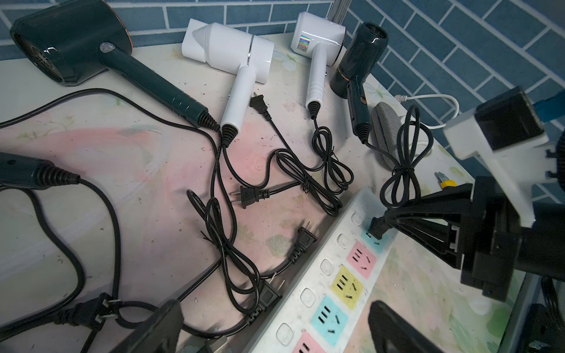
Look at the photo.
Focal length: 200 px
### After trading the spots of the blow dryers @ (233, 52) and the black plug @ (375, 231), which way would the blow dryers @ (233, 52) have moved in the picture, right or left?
Right

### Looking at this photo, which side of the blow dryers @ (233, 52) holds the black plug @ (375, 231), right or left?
Right

